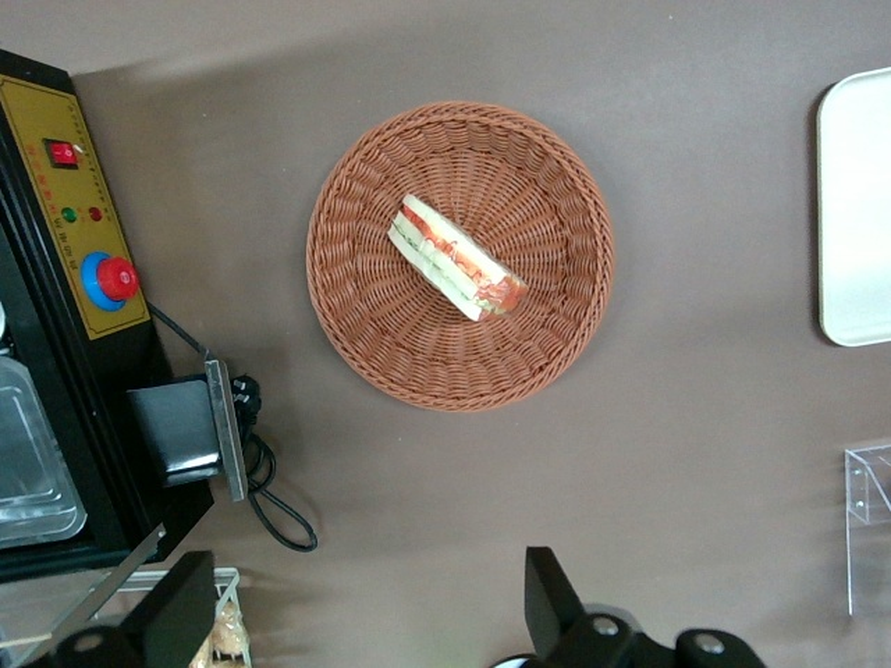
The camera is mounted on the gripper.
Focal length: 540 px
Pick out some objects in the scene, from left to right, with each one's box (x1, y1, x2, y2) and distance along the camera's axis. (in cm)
1. clear plastic container: [0, 356, 86, 548], 51.8 cm
2. black machine: [0, 51, 212, 582], 49.5 cm
3. packaged bread: [212, 601, 249, 655], 66.7 cm
4. round wicker basket: [308, 102, 614, 412], 53.4 cm
5. wrapped sandwich: [388, 195, 528, 321], 45.0 cm
6. white tray: [817, 68, 891, 347], 51.4 cm

